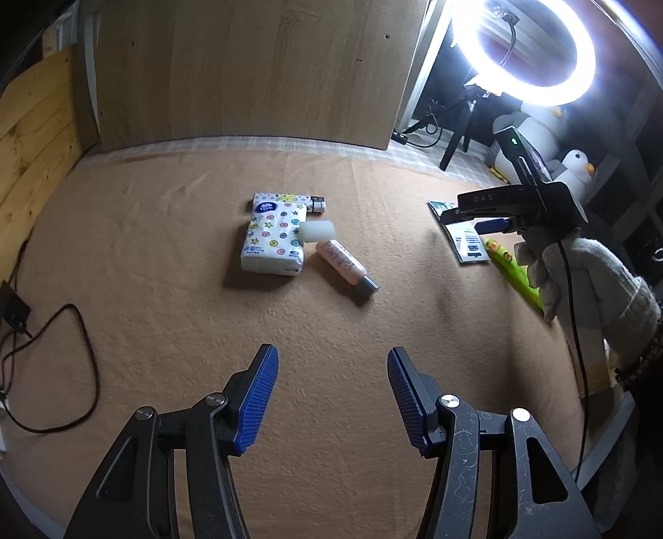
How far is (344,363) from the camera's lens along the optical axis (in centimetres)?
20.1

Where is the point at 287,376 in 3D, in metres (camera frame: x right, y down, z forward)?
(-0.035, 0.073, 0.187)

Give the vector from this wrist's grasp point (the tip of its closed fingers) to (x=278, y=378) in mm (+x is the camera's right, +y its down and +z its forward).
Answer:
(-42, 40, 55)

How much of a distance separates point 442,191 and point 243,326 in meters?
0.35

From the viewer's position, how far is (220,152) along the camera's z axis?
12.51 inches

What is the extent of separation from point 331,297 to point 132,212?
0.27m

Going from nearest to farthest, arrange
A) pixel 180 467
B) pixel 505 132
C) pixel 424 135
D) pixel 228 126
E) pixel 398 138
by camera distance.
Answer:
pixel 180 467 < pixel 505 132 < pixel 228 126 < pixel 398 138 < pixel 424 135

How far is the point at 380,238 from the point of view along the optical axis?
0.28 meters

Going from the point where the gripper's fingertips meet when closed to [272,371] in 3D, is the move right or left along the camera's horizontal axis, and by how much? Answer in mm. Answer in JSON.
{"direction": "left", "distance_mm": 27}

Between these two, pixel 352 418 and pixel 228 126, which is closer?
pixel 352 418

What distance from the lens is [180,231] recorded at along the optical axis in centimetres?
23.6

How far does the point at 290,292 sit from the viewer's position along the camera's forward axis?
0.740 feet

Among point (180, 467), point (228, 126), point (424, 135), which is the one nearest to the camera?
point (180, 467)

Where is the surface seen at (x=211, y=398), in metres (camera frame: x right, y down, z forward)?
(-0.042, 0.040, 0.074)

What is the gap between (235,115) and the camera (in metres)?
0.32

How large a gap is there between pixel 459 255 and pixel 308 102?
0.32 metres

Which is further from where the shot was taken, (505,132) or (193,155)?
(193,155)

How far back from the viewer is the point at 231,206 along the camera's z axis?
0.27 metres

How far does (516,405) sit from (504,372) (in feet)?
0.14

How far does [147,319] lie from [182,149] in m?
0.29

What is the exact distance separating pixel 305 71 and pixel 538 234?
381mm

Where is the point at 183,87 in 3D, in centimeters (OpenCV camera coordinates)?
(-23.8, -31.0, 26.3)

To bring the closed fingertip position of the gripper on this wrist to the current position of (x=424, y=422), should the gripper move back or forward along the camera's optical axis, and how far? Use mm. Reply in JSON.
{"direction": "back", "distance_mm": 62}

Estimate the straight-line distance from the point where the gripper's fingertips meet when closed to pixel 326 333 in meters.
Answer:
0.08

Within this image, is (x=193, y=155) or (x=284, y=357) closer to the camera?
(x=284, y=357)

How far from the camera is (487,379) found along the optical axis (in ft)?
0.70

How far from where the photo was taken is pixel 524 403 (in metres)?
0.20
